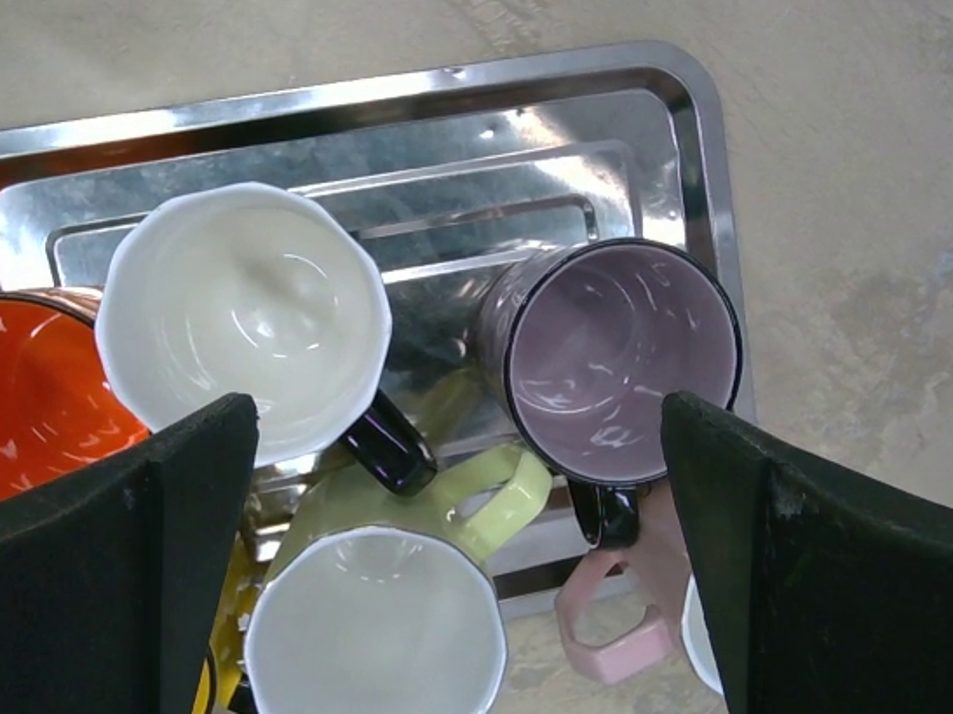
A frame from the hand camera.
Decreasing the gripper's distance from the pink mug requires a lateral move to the right.
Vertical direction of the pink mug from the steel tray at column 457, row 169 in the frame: down
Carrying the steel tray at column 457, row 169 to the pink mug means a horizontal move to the right in the frame.
